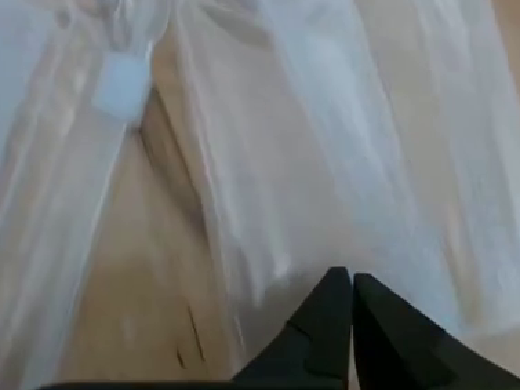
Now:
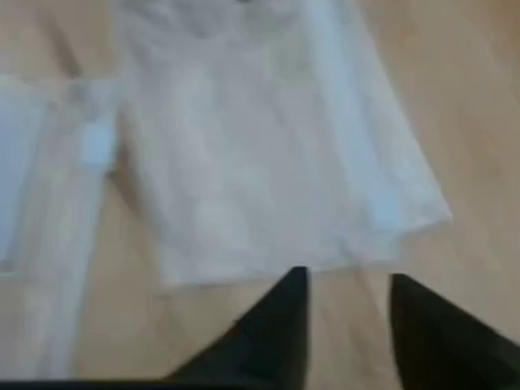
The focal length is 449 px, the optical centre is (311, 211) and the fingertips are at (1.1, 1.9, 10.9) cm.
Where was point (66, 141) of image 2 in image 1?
[79, 74]
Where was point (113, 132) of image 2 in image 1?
[149, 74]
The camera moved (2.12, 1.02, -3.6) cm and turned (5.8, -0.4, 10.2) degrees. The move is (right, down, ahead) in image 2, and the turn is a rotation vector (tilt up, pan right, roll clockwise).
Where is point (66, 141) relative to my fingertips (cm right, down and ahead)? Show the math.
In image 1: (79, 74)
Lens distortion: small
Without the rotation = (79, 74) rotated by (-5.8, 0.4, -10.2) degrees = (72, 164)
Shift in y = 164 - 141 = 23 px
Pixels from centre = 164 - 211 = -47 px
Depth = (focal length * move down - pixels from centre * move ahead) / shift = (449 * 1.02 - (-47) * (-3.6)) / 23 = (457.98 - 169.2) / 23 = 288.78 / 23 = 12.6 cm
Right of the camera = (x - centre x) * depth / focal length = (66 - 311) * 12.6 / 449 = -6.9 cm
Down from the camera = (y - centre y) * depth / focal length = (141 - 211) * 12.6 / 449 = -2.0 cm
Offset = (right, down, depth) - fingertips = (-6.9, -2.0, 12.6) - (1.1, 1.9, 10.9) = (-8.0, -3.9, 1.7) cm
Between the fingers? no
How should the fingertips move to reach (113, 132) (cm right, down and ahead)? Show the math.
In image 1: (149, 74)
Lens distortion: small
Without the rotation = (149, 74) rotated by (-5.8, 0.4, -10.2) degrees = (139, 152)
Shift in x = 139 - 113 = 26 px
Pixels from centre = 139 - 311 = -172 px
Depth = (focal length * move right - pixels from centre * move ahead) / shift = (449 * 2.12 - (-172) * (-3.6)) / 26 = (951.88 - 619.2) / 26 = 332.68 / 26 = 12.8 cm
Right of the camera = (x - centre x) * depth / focal length = (113 - 311) * 12.8 / 449 = -5.6 cm
Down from the camera = (y - centre y) * depth / focal length = (132 - 211) * 12.8 / 449 = -2.3 cm
Offset = (right, down, depth) - fingertips = (-5.6, -2.3, 12.8) - (1.1, 1.9, 10.9) = (-6.7, -4.2, 1.9) cm
Between the fingers? no
